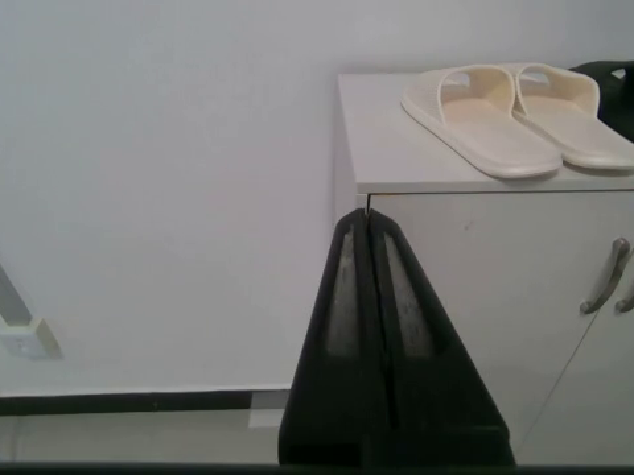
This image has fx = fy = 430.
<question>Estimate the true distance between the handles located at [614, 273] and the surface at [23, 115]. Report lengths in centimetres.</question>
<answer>about 62.0 centimetres</answer>
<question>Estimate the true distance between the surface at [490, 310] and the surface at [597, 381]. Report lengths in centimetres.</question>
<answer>about 19.2 centimetres</answer>
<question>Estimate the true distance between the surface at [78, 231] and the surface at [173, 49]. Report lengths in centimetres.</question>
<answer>about 28.3 centimetres</answer>
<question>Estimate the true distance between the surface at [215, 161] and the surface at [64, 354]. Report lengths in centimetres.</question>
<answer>about 45.7 centimetres</answer>
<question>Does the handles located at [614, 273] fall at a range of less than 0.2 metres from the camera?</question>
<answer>nope</answer>
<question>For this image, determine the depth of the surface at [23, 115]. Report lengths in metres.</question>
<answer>about 0.495 metres</answer>
